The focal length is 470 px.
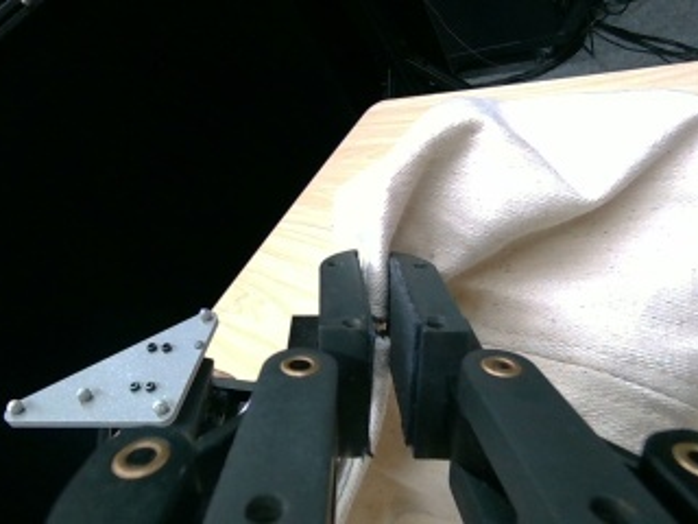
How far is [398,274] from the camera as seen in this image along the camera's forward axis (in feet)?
0.33

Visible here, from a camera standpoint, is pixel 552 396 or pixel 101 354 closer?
pixel 552 396

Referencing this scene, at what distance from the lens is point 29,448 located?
110.1 cm

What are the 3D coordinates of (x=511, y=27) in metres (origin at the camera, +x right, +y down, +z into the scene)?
(0.517, -0.748, 1.522)

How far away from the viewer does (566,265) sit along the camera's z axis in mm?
145

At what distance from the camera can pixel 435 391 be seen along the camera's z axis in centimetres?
8.2

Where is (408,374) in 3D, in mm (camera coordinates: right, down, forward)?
(10, 20, 84)

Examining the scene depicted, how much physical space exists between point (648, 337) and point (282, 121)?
129.6 cm

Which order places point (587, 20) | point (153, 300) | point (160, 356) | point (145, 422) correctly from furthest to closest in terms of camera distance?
point (587, 20)
point (153, 300)
point (160, 356)
point (145, 422)

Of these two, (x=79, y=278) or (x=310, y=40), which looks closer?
(x=79, y=278)

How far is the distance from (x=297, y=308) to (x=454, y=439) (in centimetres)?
42.0

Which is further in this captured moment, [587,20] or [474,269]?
[587,20]

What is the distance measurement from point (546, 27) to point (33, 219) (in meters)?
1.54

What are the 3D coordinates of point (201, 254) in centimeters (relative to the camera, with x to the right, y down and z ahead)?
(-39.6, -2.1, 125.8)

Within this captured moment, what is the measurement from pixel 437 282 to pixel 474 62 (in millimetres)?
1702

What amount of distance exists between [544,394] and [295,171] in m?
1.36

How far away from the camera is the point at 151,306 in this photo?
1.20m

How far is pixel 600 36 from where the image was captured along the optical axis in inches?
61.00

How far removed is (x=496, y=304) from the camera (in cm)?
15.7

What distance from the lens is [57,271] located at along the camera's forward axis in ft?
3.46

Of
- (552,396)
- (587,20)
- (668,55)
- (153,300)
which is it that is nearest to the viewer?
(552,396)

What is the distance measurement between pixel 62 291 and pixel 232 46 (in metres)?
0.73

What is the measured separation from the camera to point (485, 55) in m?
1.59
